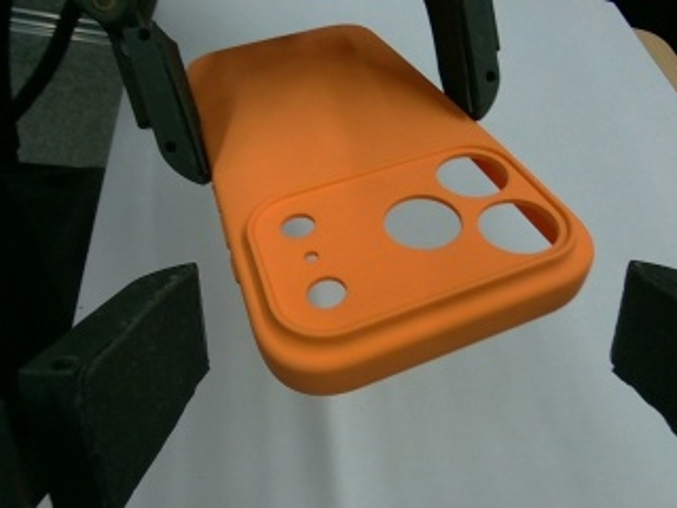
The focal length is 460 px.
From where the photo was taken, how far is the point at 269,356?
3.39 inches

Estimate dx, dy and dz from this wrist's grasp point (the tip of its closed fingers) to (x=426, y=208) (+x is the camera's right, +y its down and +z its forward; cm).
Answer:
(3.8, -3.4, 16.9)

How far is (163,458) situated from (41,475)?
0.438ft

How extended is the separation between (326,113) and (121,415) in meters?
0.10

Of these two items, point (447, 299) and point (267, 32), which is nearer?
point (447, 299)

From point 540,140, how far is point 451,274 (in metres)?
0.31

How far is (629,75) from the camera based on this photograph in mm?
444

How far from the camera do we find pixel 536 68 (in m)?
0.41

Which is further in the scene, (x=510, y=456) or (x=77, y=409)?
(x=510, y=456)

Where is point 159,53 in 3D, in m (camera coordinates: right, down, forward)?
(-0.043, -0.049, 0.114)

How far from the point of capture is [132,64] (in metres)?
0.12

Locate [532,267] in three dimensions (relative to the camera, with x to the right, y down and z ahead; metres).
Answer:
(0.038, 0.003, 0.089)

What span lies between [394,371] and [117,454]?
0.05 m

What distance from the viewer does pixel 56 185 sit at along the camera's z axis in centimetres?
36.5

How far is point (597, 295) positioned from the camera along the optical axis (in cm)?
27.5

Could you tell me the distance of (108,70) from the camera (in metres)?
1.17

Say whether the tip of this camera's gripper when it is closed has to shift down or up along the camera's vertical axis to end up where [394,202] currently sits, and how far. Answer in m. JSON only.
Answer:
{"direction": "up", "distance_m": 0.018}

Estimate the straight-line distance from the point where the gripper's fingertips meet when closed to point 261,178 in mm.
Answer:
45

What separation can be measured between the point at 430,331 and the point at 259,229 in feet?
0.14

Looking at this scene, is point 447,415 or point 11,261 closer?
point 447,415

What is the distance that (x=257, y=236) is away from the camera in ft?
0.33

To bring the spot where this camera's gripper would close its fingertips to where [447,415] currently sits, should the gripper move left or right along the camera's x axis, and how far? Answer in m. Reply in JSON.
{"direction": "right", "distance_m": 0.035}

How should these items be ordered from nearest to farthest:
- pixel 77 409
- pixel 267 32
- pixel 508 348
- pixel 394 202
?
pixel 77 409
pixel 394 202
pixel 508 348
pixel 267 32

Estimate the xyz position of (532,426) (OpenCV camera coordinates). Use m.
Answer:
(0.095, 0.085, 0.219)

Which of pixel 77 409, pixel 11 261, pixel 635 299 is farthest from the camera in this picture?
pixel 11 261

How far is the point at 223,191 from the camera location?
118 mm
